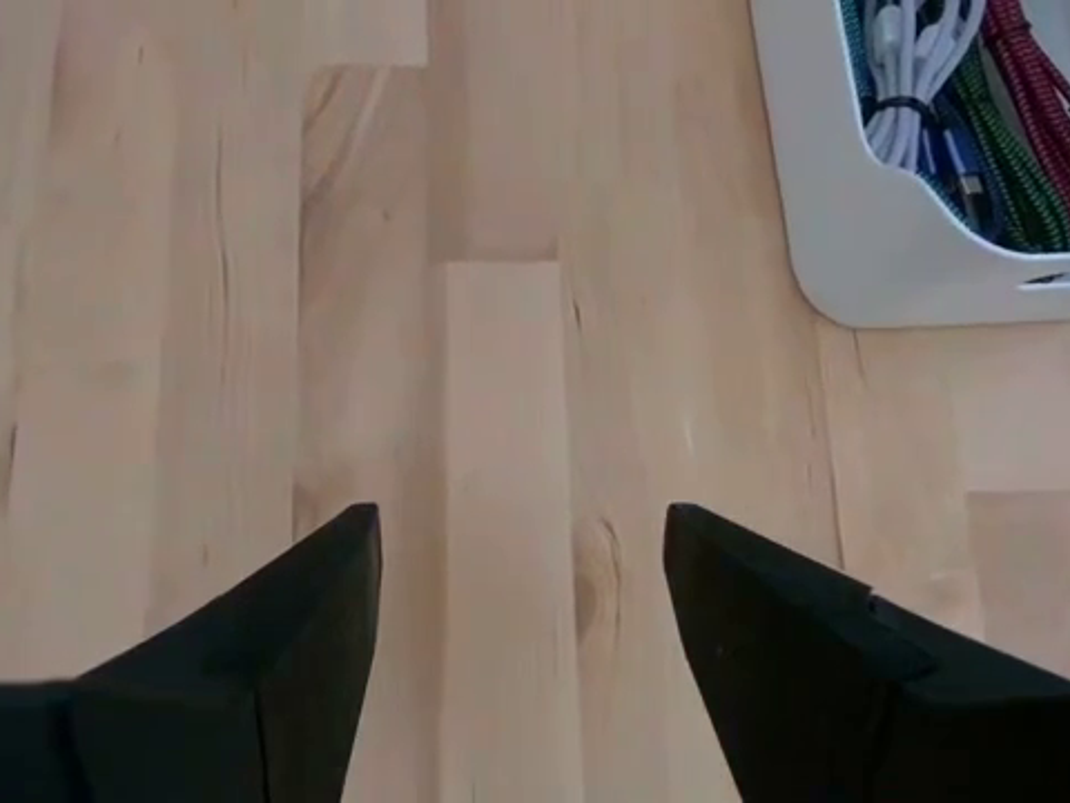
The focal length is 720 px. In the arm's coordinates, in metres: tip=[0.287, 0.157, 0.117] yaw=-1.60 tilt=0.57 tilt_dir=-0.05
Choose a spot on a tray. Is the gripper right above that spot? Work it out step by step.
Tray: at (872, 255)
Spot straight below the gripper: (492, 549)
Offset right in the picture: about 0.114 m
Offset up in the picture: about 0.087 m
Picture right, in the arm's axes = (cos(yaw), sin(yaw)) = (cos(-1.60), sin(-1.60)) = (-0.029, -1.000)
Picture up, in the arm's axes = (-sin(yaw), cos(yaw)) = (1.000, -0.029)
Move = offset right * picture right + offset up * picture up = 0.114 * (-0.029, -1.000) + 0.087 * (1.000, -0.029) = (0.084, -0.117) m
Target = tip + move = (0.287, 0.157) + (0.084, -0.117) = (0.371, 0.040) m
Distance to move = sqrt(0.084^2 + (-0.117)^2) = 0.144 m
Lined up (within 0.02 m)? 0.144 >= 0.02, so no
